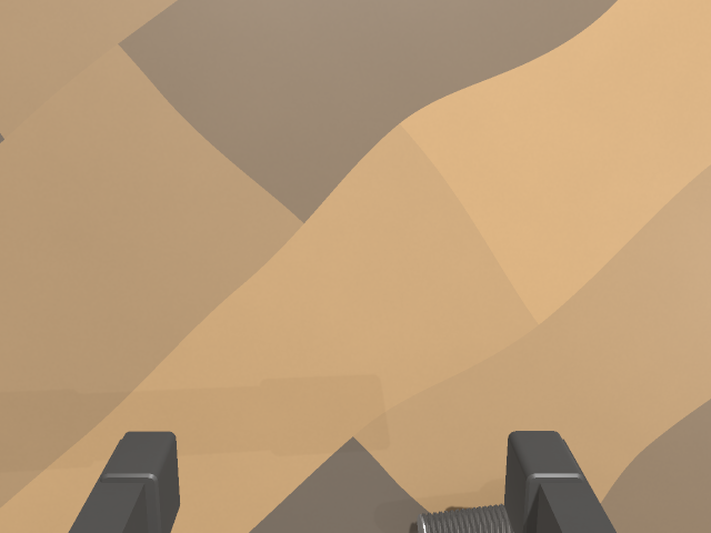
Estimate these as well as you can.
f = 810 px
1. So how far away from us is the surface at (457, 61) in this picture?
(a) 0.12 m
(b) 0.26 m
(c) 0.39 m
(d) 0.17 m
(d) 0.17 m
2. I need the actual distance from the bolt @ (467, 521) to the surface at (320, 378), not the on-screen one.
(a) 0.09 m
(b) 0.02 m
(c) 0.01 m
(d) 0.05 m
(d) 0.05 m
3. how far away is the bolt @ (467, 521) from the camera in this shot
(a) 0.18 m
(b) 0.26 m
(a) 0.18 m
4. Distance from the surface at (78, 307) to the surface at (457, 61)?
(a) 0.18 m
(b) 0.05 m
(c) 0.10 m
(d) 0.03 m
(c) 0.10 m
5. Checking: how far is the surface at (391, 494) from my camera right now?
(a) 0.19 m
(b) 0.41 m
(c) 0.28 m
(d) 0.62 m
(a) 0.19 m
